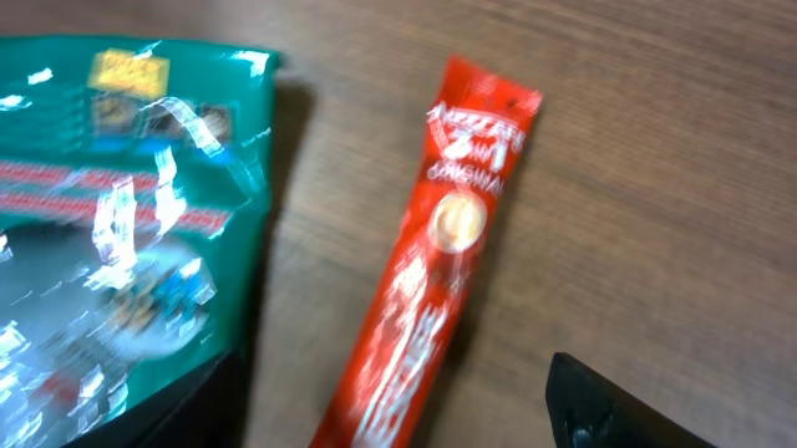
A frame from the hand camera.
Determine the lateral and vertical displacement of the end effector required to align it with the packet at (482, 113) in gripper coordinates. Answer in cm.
right: 3 centimeters, then up: 5 centimeters
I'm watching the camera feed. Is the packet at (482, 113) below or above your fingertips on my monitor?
above
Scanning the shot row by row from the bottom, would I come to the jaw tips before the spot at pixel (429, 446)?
no
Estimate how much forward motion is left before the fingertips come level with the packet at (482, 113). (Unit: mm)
55 millimeters
